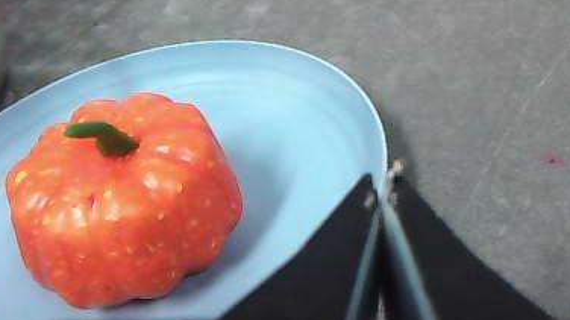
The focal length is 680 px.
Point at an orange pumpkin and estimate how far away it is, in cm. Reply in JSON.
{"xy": [125, 197], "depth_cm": 22.8}
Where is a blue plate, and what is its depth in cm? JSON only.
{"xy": [300, 131], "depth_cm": 32.0}
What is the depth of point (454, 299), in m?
0.084
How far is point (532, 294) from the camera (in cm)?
24.2
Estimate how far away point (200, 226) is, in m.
0.242
